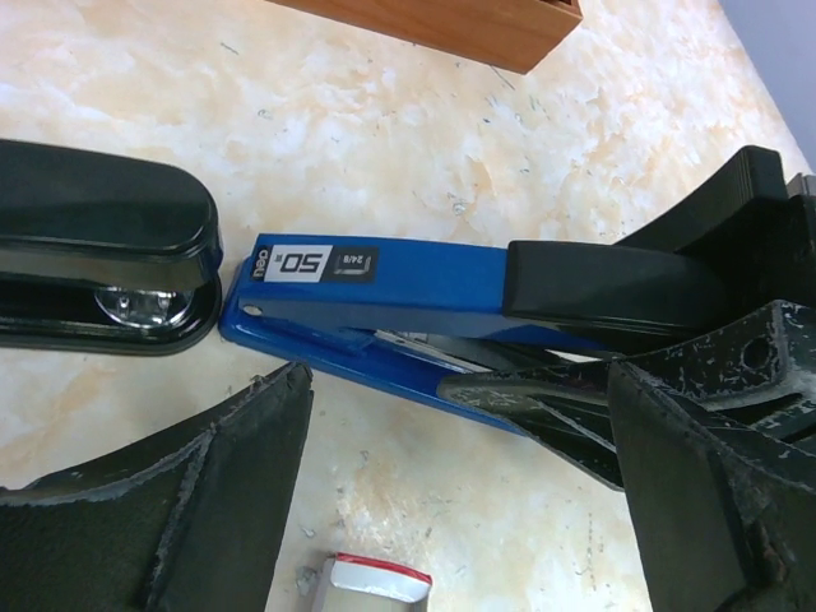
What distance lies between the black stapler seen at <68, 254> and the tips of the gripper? It measures 9.6 centimetres.
